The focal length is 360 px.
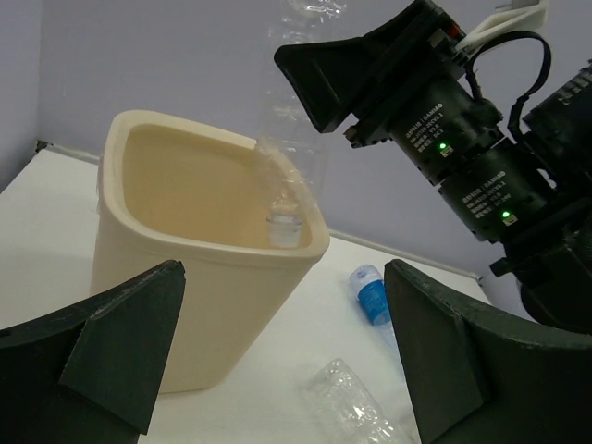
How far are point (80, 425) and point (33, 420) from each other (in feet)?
0.049

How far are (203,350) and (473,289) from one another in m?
0.848

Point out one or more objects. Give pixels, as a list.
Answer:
- clear ribbed plastic bottle [294, 157]

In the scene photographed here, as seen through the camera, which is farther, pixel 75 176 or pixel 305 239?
pixel 75 176

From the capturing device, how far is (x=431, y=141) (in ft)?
0.756

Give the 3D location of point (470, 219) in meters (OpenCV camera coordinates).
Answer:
(0.111, -0.005, 0.232)

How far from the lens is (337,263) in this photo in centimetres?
79.0

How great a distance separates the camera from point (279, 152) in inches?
13.35

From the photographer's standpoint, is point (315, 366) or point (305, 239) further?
point (315, 366)

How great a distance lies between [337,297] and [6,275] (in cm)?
51.6

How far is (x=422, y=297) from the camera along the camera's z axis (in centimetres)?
10.6

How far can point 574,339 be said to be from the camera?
0.213ft

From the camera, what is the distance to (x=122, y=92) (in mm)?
650

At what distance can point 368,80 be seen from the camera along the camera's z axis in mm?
223

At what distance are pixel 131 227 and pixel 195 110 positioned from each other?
0.501m

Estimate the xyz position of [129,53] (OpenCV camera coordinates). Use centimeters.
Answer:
(-28.8, -29.6, 60.9)

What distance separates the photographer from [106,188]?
0.264 metres
